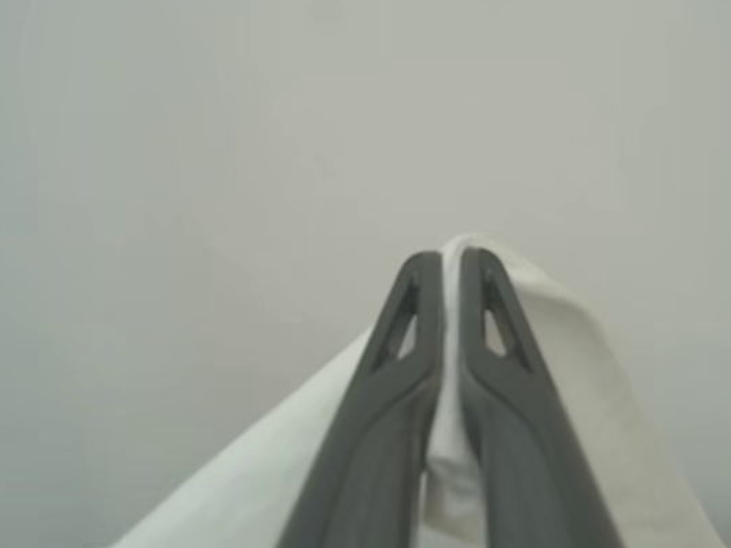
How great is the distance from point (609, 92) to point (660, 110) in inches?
1.37

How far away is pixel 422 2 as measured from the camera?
0.423 meters

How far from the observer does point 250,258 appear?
516mm

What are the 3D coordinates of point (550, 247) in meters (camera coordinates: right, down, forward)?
(0.128, -0.018, 0.455)

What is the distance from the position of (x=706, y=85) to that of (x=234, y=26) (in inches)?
12.21

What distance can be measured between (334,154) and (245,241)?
96 millimetres

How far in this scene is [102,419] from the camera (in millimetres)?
599

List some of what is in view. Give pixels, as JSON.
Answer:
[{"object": "white sleeve", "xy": [619, 470]}]

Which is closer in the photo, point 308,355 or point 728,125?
point 728,125

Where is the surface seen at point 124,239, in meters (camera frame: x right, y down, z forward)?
(-0.176, -0.026, 0.536)

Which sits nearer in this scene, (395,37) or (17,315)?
(395,37)

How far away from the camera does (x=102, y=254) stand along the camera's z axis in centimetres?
54.5

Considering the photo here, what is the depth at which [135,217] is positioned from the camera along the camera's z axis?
1.731 ft

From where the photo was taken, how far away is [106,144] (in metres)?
0.513

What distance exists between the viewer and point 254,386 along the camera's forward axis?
553mm

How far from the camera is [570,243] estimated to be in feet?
1.478

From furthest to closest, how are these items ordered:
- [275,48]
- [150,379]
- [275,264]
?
[150,379] → [275,264] → [275,48]

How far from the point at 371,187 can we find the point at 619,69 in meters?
0.183
